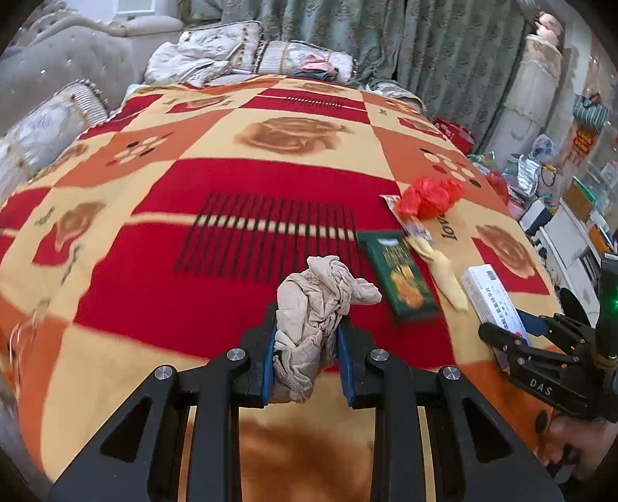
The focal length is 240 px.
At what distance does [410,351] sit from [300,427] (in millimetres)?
97

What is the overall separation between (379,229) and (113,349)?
267 millimetres

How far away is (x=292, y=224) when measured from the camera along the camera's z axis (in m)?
0.230

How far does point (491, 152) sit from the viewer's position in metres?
1.611

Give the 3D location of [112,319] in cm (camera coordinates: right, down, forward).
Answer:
(-15.0, 5.2, 13.4)

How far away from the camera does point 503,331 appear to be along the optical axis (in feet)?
0.493

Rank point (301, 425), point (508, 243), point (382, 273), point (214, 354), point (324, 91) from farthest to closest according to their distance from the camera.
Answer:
point (324, 91), point (508, 243), point (382, 273), point (214, 354), point (301, 425)

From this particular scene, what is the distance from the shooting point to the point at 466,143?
1695 millimetres

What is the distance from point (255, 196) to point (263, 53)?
5.469ft

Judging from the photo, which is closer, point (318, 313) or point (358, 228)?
point (318, 313)

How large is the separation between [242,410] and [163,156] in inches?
13.86

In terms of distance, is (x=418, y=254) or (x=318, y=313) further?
(x=418, y=254)

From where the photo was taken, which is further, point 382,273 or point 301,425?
point 382,273

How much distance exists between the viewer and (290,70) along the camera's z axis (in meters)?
1.222

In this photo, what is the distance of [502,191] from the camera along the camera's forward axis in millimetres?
1444

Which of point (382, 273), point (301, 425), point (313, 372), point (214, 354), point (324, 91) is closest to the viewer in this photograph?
point (313, 372)

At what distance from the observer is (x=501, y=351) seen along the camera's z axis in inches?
6.15

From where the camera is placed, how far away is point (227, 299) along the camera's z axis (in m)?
0.166

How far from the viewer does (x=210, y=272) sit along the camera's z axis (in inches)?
7.05

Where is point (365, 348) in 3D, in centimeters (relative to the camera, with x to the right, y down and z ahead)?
(2.1, 3.7, 8.4)

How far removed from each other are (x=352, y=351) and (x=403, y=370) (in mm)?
21

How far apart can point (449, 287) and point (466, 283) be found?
0.034m

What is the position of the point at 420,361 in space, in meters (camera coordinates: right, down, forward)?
(0.084, 0.083, 0.156)
